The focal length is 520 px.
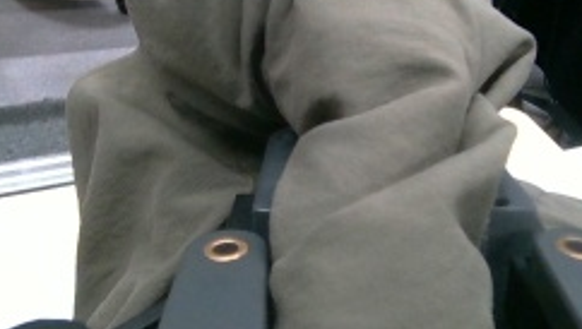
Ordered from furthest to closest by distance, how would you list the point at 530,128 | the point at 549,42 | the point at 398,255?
the point at 549,42 → the point at 530,128 → the point at 398,255

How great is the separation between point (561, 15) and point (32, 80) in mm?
1470

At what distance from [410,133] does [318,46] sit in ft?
0.077

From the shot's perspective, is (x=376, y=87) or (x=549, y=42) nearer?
(x=376, y=87)

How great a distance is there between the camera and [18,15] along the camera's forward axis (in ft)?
5.401

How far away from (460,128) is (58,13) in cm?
184.0

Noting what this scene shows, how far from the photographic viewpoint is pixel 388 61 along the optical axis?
0.086 metres

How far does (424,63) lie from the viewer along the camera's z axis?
8.4 cm

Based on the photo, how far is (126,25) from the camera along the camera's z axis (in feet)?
5.529

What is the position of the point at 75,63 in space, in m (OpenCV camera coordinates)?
(-0.615, -0.292, 1.515)

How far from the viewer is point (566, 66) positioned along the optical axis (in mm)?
1440

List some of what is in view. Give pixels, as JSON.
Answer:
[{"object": "olive-green garment", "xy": [337, 126]}]

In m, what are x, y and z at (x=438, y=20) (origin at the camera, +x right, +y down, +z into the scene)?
(0.027, -0.026, 0.091)

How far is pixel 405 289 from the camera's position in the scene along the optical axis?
0.219ft

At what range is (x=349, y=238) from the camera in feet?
0.229

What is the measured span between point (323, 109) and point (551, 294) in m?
0.045

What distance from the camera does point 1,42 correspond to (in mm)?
1540

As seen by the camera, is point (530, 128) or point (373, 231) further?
point (530, 128)
